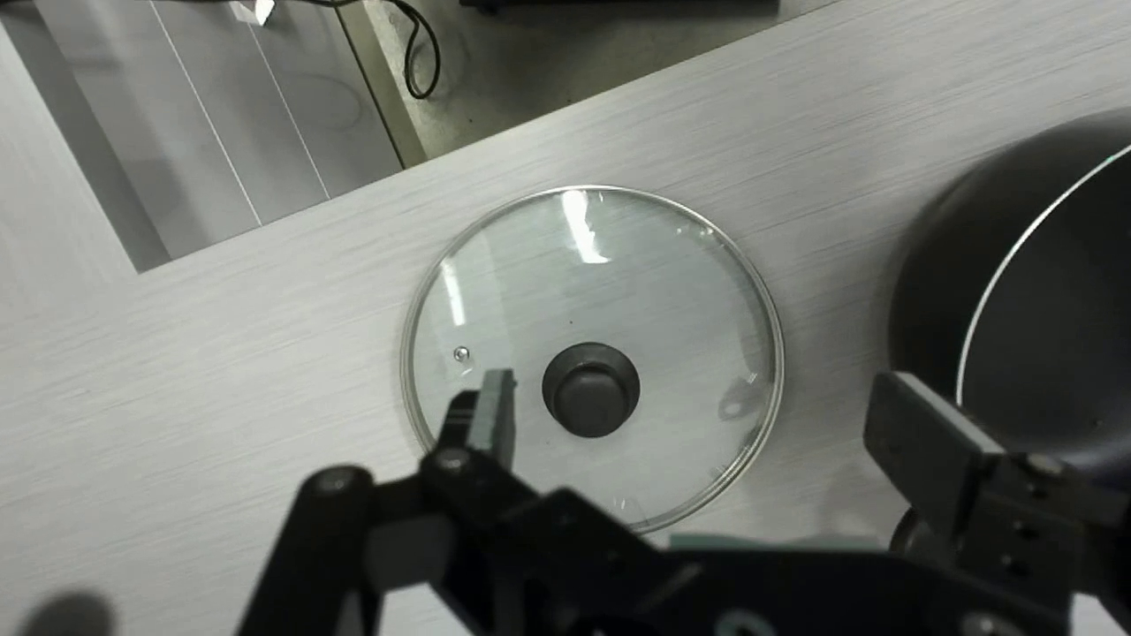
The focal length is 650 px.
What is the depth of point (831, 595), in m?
0.088
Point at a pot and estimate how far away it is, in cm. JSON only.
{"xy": [945, 282], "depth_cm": 32.3}
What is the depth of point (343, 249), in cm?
42.6
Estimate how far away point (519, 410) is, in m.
0.449
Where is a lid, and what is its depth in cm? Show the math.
Position in the image: (610, 282)
Endpoints: (425, 277), (777, 412)
Span in pixels = √((777 - 425)² + (412 - 277)²) = 377 px
True span ≈ 25.3 cm
Distance from the camera = focal length · true span / span in pixels = 650 · 25.3 / 377 = 43.6 cm
